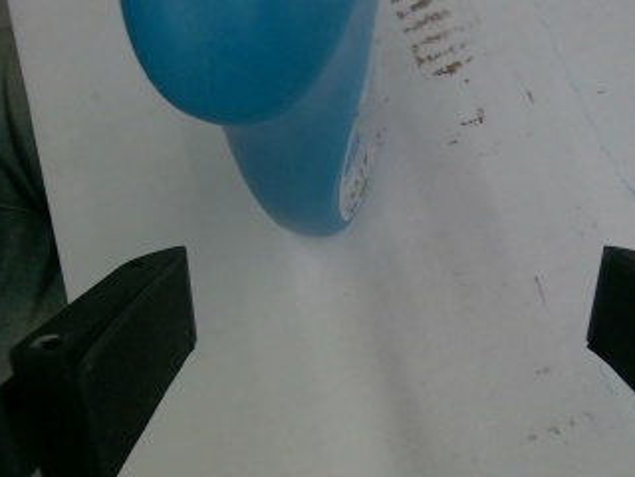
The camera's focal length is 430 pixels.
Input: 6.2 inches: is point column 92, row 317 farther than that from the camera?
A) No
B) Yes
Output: A)
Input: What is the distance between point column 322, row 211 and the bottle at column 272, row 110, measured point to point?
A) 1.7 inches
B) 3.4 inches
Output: B)
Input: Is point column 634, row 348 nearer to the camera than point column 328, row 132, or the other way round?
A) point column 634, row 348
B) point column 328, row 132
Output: A)
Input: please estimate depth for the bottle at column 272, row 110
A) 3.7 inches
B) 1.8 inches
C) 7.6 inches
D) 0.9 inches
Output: A)
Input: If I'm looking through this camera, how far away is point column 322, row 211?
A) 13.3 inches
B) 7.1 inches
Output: B)
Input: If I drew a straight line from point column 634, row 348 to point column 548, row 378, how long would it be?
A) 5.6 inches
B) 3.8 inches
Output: A)
